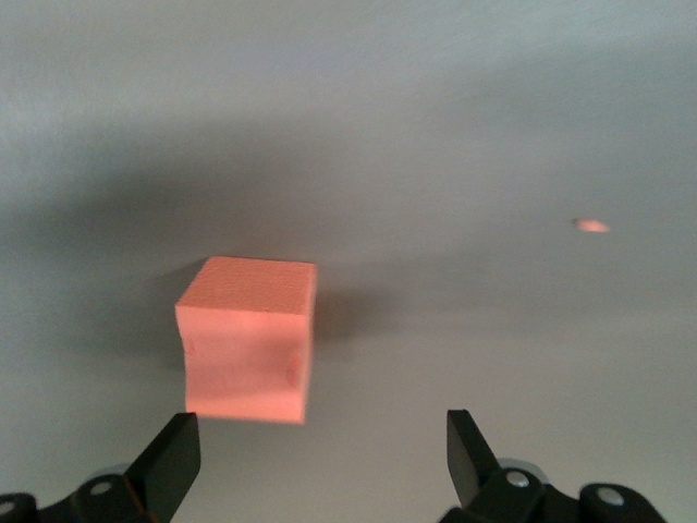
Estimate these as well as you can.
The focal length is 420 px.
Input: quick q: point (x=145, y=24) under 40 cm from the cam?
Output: Yes
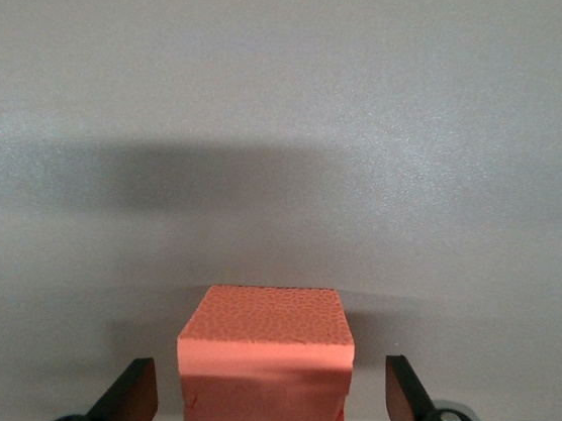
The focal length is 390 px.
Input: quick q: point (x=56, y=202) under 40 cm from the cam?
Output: Yes
